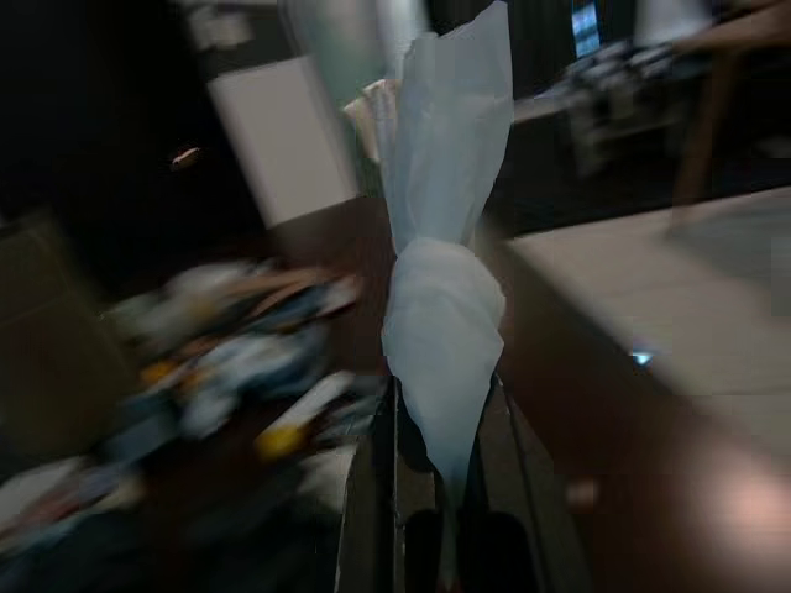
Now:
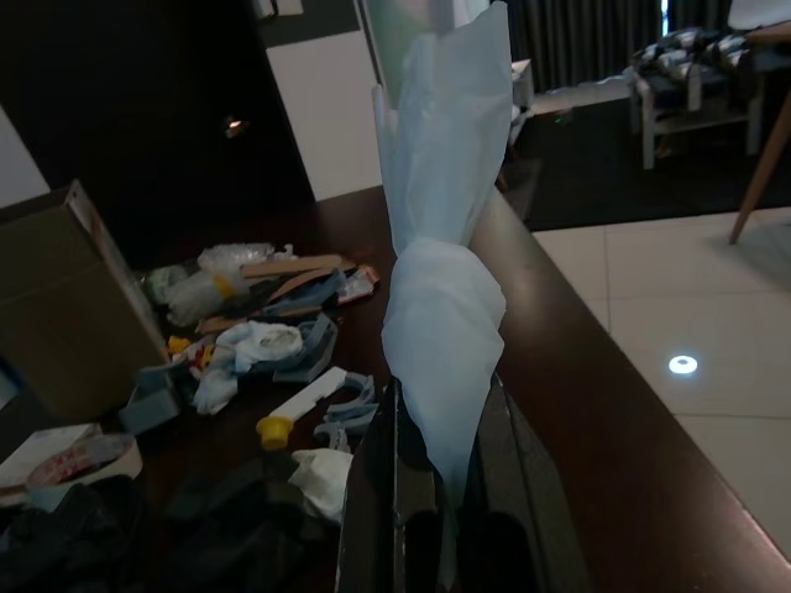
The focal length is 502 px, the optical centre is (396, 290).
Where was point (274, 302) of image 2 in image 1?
[258, 317]
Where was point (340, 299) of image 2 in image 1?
[321, 311]
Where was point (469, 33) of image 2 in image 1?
moved
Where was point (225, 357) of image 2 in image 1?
[211, 378]
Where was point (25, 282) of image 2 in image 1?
out of view
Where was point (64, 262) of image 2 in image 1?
[29, 295]
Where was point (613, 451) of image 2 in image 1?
[619, 417]
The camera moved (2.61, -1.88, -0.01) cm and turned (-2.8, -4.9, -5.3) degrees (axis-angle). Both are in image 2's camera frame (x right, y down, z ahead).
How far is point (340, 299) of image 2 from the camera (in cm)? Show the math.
In image 1: (321, 311)
Lens distortion: small
Without the rotation = (321, 311) rotated by (2.8, 4.9, 5.3) degrees = (364, 281)
Parallax in x = 364 - 340 = 24 px
Pixels from centre = 364 - 396 = -32 px
Depth = (focal length * move right - pixels from centre * move ahead) / parallax = (502 * 2.61 - (-32) * (-0.01)) / 24 = (1310.22 - 0.32) / 24 = 1309.9 / 24 = 54.6 cm
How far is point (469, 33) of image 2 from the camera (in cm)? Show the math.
In image 1: it moved, so can't triangulate
Depth by eye ≈ 11.2 cm
